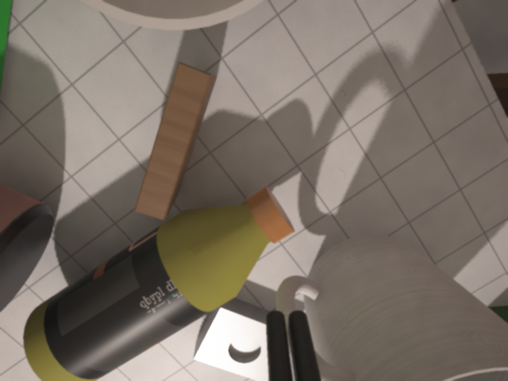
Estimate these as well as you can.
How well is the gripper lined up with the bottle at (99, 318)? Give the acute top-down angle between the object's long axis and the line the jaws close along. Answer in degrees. 33
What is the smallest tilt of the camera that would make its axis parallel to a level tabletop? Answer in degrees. 73
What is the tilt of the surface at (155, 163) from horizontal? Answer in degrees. 0
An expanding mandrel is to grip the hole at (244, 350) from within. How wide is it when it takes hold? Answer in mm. 23
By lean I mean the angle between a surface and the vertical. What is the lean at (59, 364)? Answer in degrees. 85
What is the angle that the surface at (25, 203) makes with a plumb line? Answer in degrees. 6
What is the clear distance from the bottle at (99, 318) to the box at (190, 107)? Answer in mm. 4
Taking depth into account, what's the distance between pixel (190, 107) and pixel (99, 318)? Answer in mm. 117
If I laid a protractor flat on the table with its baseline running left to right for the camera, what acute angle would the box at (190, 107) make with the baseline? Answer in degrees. 69
